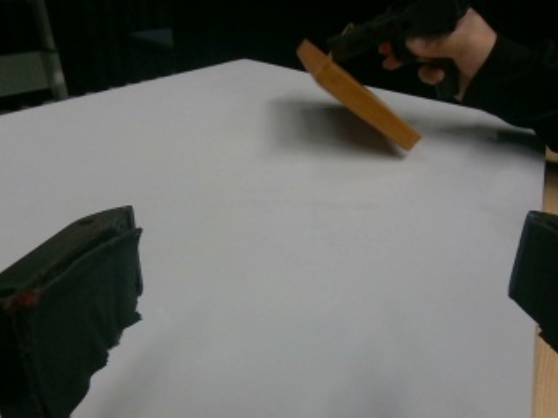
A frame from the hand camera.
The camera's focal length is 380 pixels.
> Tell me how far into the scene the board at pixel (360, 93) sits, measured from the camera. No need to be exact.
From the lens, the board at pixel (360, 93) is about 34 centimeters away.
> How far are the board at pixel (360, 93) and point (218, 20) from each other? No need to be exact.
From the board at pixel (360, 93) to point (218, 20) it is 73 centimeters.
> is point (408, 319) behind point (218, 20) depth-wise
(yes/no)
no
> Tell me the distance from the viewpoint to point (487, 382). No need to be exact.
Point (487, 382) lies at roughly 17 centimeters from the camera.
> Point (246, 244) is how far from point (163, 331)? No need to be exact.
Between point (163, 331) and point (246, 244), the distance is 8 centimeters.
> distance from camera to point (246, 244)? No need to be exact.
The depth of point (246, 244) is 24 centimeters.
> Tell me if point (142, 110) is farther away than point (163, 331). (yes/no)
yes
